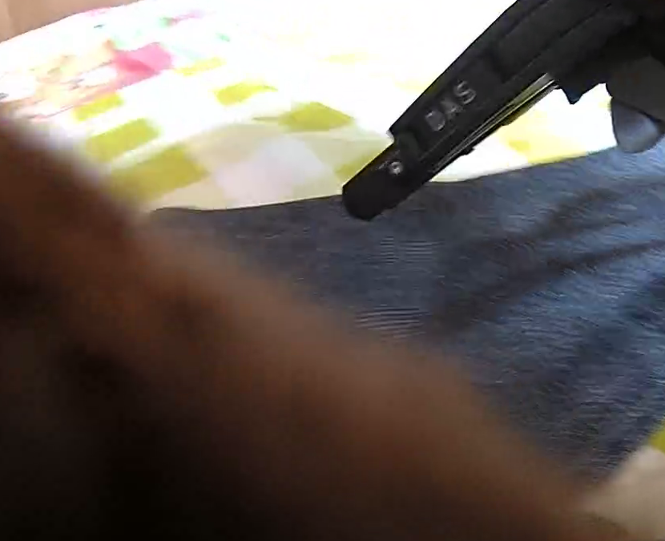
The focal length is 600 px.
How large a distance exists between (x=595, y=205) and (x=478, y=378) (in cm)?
14.3

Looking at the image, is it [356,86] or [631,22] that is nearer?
[631,22]

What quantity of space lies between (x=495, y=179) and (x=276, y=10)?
51.4cm

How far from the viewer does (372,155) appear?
34.6 centimetres

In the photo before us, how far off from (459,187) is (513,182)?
0.101ft

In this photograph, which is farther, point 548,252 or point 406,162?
point 548,252

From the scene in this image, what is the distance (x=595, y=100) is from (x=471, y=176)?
167 millimetres

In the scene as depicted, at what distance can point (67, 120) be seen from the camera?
50.6 centimetres

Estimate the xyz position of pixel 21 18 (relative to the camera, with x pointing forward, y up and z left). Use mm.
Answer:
(1848, 952, 1129)

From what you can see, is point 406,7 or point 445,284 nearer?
point 445,284

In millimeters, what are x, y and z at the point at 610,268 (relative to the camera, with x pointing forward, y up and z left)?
(244, 3, -121)

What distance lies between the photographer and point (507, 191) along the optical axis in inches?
12.05

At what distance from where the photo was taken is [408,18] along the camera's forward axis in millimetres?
619

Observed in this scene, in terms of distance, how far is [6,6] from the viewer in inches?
70.79

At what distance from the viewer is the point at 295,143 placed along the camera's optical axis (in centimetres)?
36.9

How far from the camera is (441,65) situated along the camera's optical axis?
1.588ft

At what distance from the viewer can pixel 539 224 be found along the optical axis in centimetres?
27.9
